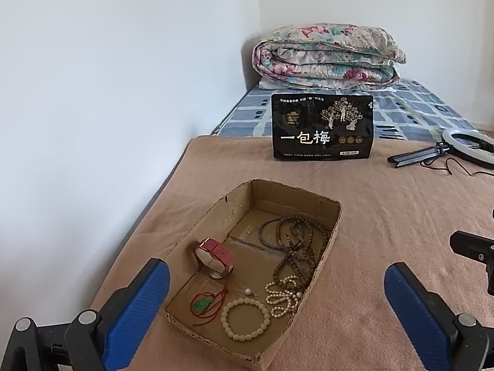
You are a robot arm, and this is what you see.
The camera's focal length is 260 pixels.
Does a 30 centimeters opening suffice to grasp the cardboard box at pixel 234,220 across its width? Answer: yes
